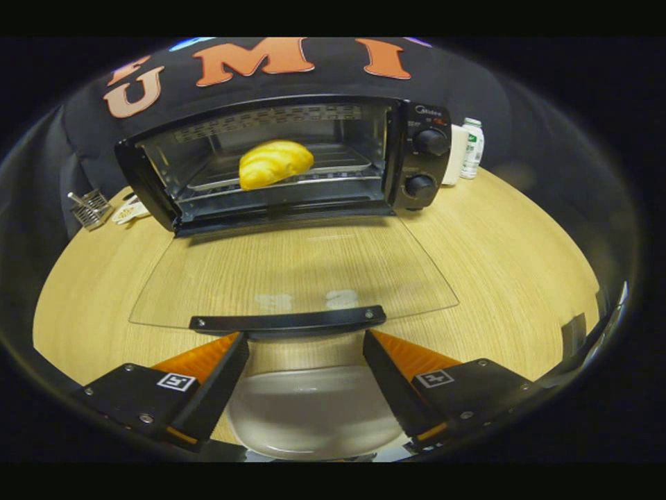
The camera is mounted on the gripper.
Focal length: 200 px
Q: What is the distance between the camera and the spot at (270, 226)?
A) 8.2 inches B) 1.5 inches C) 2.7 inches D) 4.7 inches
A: A
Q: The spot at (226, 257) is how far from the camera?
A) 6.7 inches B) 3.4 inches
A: A
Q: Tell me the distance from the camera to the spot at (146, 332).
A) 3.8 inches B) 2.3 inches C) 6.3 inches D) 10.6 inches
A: A
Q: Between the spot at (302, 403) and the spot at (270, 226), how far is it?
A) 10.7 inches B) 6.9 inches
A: B
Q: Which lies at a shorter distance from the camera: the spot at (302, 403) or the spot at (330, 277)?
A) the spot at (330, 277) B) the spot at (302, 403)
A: B
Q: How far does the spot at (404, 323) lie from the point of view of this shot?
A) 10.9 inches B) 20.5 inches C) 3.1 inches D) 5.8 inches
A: D
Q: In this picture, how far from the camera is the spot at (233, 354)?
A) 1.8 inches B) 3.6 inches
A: B
